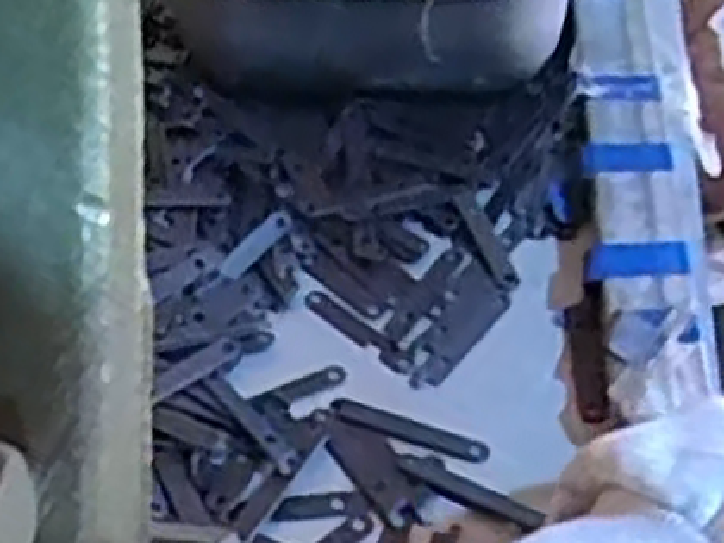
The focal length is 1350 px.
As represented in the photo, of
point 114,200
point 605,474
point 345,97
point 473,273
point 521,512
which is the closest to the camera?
point 114,200

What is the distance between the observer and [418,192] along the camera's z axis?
528 millimetres

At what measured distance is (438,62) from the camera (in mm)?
546

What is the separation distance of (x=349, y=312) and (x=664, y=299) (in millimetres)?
107

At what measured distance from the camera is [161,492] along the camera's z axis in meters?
0.422

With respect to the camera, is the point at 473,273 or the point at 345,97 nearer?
the point at 473,273

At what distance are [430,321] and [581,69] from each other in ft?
0.456

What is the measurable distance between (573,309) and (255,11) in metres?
0.172

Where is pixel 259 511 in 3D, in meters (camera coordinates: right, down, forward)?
(-0.032, 0.075, 0.422)

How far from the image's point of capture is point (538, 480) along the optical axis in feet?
1.398

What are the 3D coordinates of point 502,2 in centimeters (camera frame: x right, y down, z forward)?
(5.3, -10.2, 52.2)

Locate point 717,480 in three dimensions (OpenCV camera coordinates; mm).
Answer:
(77, 45, 305)

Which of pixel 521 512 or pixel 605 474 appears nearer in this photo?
pixel 605 474

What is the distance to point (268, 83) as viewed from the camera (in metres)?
0.566

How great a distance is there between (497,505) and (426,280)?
107 millimetres

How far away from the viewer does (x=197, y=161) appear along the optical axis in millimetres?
536

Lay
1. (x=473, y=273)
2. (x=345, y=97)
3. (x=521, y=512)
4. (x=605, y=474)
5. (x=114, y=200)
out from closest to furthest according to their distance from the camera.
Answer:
(x=114, y=200)
(x=605, y=474)
(x=521, y=512)
(x=473, y=273)
(x=345, y=97)

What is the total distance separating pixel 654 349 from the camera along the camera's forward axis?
1.436ft

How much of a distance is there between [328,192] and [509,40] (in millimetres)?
93

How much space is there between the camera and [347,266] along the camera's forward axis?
501 mm

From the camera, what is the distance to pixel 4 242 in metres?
0.152

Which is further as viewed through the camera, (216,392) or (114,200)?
(216,392)

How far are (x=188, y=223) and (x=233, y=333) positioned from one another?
0.187 ft
